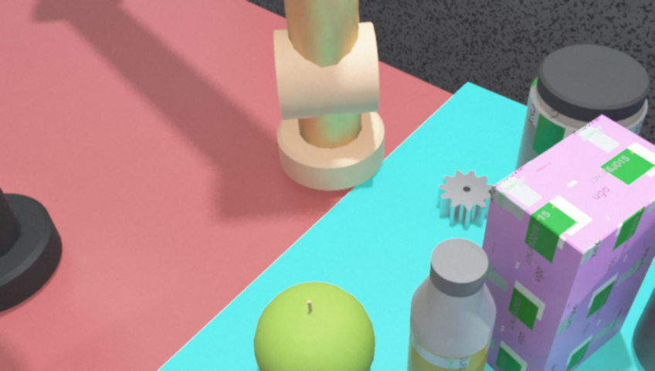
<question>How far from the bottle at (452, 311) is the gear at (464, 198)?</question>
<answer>Around 0.202 m.</answer>
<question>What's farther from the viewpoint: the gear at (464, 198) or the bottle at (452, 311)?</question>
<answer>The farther one is the gear.</answer>
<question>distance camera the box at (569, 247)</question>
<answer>About 0.345 m from the camera.</answer>
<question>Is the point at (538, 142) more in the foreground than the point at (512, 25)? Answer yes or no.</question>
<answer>Yes</answer>
